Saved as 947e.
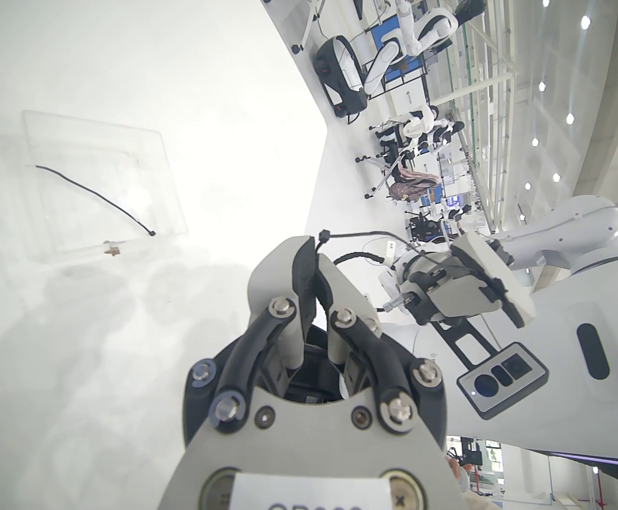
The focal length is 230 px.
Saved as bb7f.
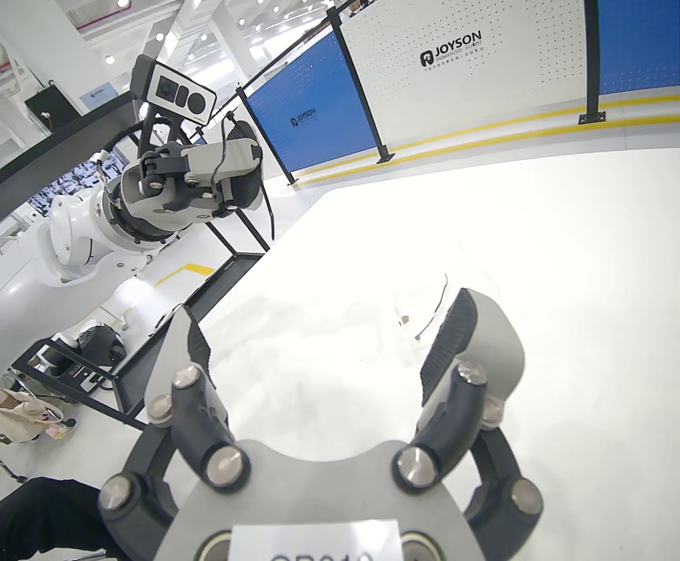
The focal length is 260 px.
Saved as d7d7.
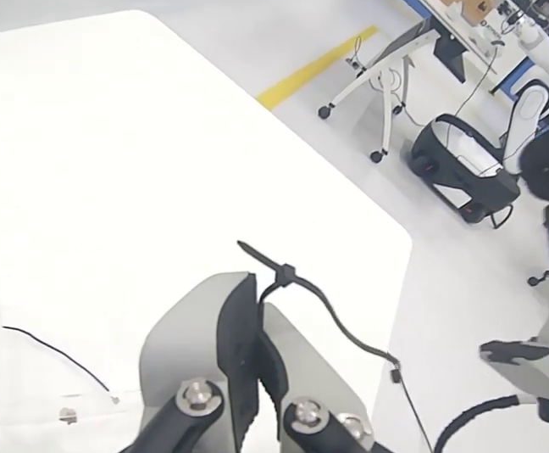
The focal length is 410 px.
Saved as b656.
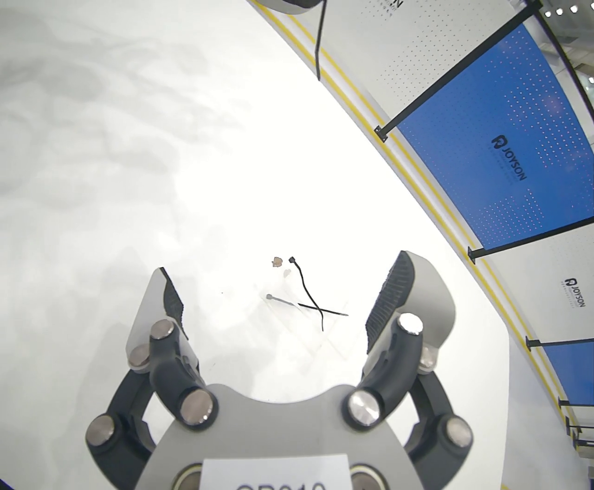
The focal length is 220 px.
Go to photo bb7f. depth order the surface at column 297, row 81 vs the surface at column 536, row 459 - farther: The surface at column 297, row 81.
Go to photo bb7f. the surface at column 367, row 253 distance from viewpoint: 431 mm.
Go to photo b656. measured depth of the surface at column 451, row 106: 1351 mm.
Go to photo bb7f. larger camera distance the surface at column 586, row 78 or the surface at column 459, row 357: The surface at column 586, row 78.
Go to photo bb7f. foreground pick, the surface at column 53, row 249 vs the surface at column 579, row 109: The surface at column 53, row 249.
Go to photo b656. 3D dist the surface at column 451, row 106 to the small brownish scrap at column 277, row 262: 1752 mm.
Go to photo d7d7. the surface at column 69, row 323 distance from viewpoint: 304 mm.
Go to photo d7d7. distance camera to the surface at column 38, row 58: 489 mm.
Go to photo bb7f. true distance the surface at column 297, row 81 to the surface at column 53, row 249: 2220 mm.
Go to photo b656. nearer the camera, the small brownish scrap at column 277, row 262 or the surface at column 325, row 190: The small brownish scrap at column 277, row 262.
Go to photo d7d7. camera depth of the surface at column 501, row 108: 4018 mm.
